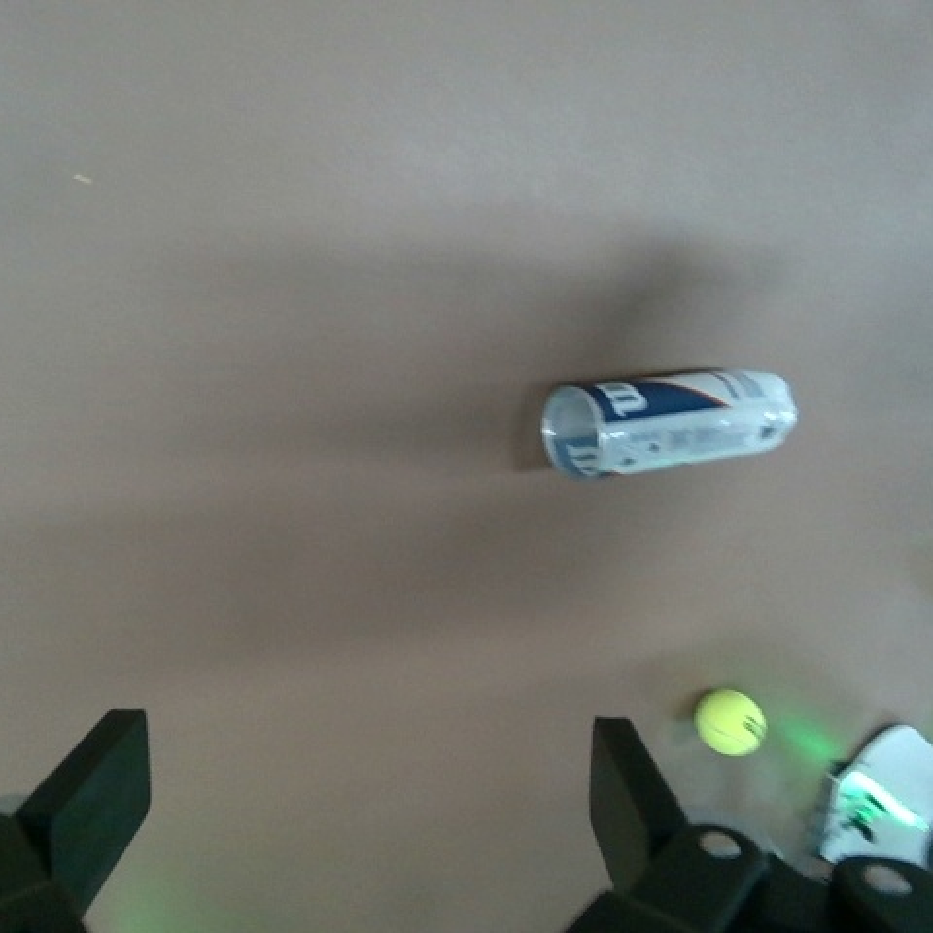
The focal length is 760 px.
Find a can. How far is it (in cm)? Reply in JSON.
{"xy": [656, 422], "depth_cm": 58.0}
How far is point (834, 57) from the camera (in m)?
0.62
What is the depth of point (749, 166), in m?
0.62
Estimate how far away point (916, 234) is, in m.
0.73
